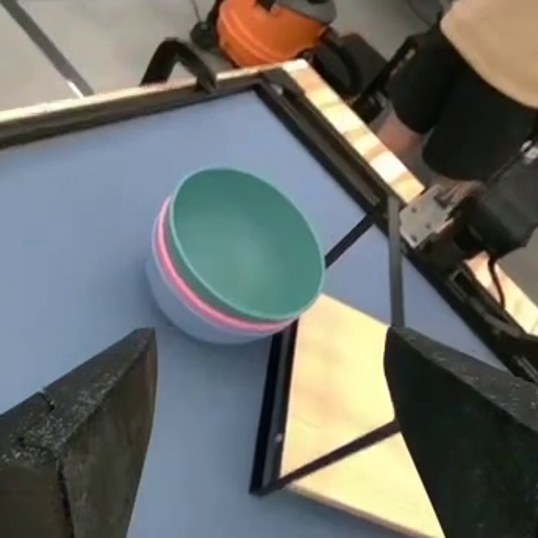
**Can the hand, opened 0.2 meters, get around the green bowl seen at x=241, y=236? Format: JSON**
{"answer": true}

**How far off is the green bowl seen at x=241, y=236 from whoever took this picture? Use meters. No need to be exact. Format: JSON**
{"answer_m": 0.48}

